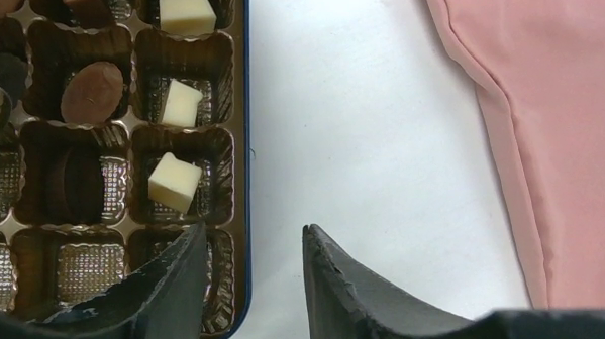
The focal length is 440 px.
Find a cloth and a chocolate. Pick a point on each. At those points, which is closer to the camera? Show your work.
Cloth: pixel (600, 91), depth ≈ 26.3 cm
Chocolate: pixel (187, 13), depth ≈ 21.1 cm
Compare the depths: 21.1 < 26.3
Closer: chocolate
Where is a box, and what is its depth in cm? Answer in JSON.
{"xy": [240, 141], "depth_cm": 18.2}
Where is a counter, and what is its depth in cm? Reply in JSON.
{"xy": [358, 91], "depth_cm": 25.7}
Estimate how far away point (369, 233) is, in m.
0.246
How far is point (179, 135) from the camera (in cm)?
19.2
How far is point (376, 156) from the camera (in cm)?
25.4
